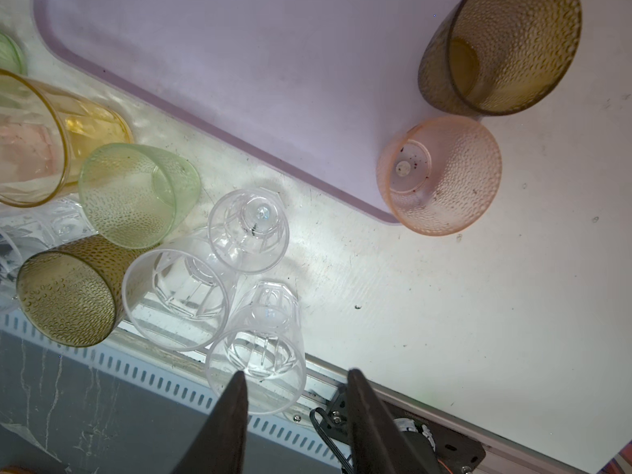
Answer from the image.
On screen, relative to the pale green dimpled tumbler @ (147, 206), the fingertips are lower.
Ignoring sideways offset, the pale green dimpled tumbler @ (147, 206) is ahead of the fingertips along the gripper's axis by 0.13 meters.
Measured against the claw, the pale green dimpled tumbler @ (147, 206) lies left.
